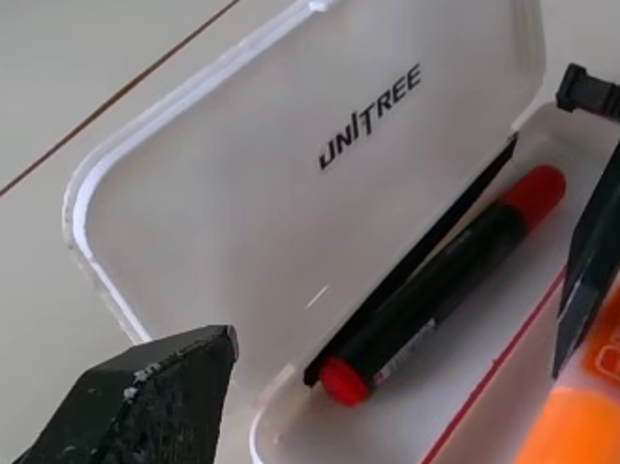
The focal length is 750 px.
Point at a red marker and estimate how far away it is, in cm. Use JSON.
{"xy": [433, 286], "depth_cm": 24.9}
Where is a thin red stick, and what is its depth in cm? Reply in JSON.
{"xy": [463, 410], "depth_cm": 23.3}
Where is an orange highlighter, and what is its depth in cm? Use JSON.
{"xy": [602, 410], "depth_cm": 18.5}
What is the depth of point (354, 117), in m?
0.23
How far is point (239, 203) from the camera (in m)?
0.20
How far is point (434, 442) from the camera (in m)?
0.22
